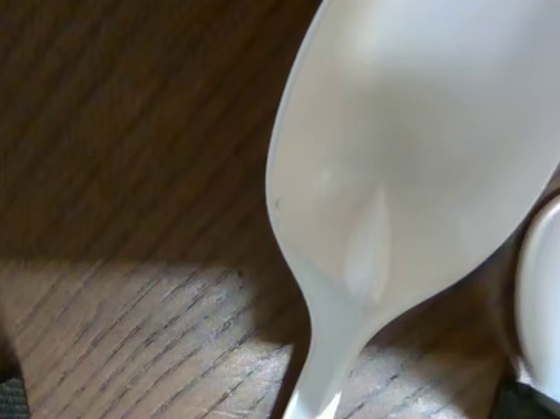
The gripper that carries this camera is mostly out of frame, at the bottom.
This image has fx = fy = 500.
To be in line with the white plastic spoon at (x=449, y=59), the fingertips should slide 2.7 centimetres right.
